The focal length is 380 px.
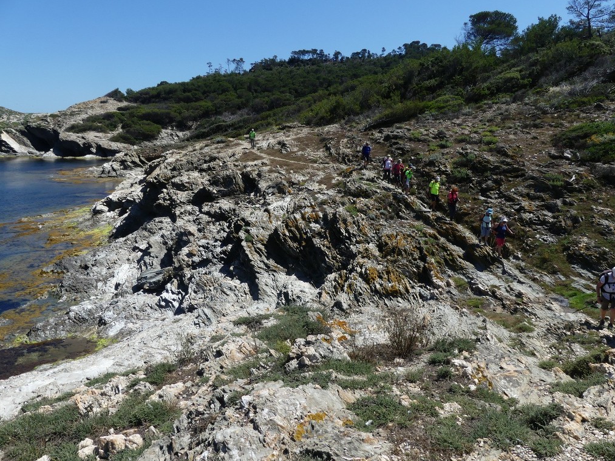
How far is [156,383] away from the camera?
895 cm

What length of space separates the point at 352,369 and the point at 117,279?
14588 mm

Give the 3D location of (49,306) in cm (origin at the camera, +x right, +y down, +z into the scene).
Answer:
(-1131, 334, 1645)

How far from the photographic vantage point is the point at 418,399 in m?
6.64

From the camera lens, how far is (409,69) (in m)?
39.4

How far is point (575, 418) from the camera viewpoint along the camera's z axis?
5821 mm

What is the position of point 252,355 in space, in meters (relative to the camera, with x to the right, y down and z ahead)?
(-1.40, 3.18, 9.54)

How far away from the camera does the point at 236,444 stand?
5.46 meters

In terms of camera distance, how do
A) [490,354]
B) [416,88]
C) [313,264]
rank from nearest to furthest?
[490,354] < [313,264] < [416,88]

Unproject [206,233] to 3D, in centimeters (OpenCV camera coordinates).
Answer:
(-495, 13, 1846)

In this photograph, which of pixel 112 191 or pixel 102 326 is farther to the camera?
pixel 112 191

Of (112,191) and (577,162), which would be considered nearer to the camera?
(577,162)

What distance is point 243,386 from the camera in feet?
24.3

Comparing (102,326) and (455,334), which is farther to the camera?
(102,326)

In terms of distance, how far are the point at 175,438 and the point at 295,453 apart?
2.10 m

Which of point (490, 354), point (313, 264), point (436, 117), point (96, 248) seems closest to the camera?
point (490, 354)

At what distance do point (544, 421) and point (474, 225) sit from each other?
32.3 feet

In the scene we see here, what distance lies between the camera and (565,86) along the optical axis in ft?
85.8

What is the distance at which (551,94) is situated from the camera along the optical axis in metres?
25.6

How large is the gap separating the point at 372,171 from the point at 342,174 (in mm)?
1534

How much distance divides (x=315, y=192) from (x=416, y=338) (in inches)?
383

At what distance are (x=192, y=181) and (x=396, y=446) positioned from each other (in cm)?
2127

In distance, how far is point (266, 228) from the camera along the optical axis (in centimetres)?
1595
